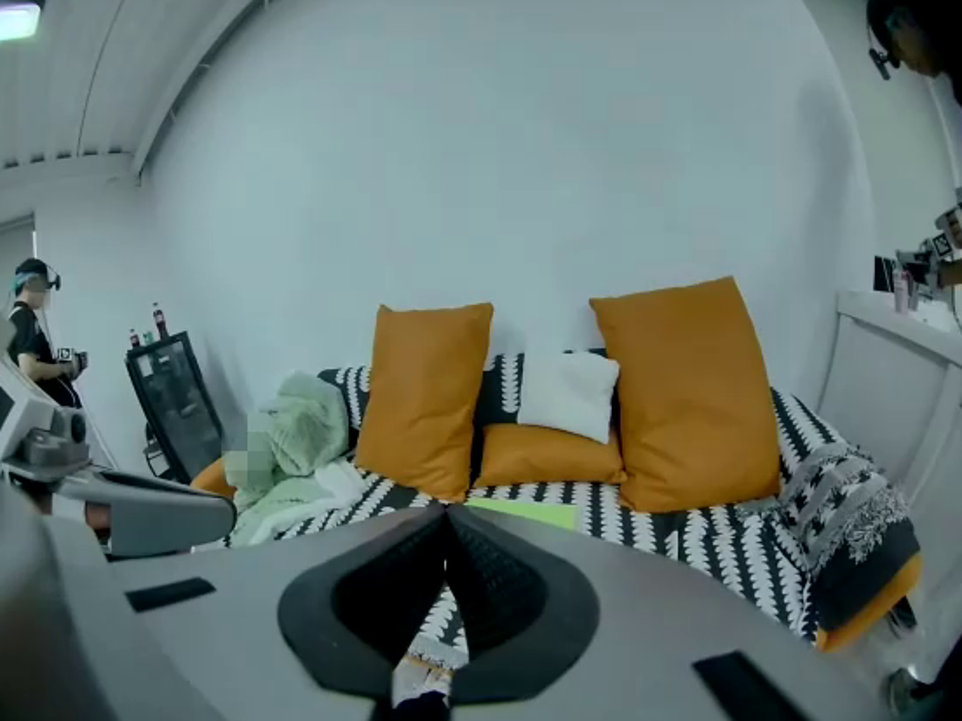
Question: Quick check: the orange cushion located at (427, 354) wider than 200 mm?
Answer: Yes.

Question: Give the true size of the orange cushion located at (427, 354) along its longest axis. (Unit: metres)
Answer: It measures roughly 0.476 m.

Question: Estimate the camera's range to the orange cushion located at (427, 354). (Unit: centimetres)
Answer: Depth: 65.9 cm.

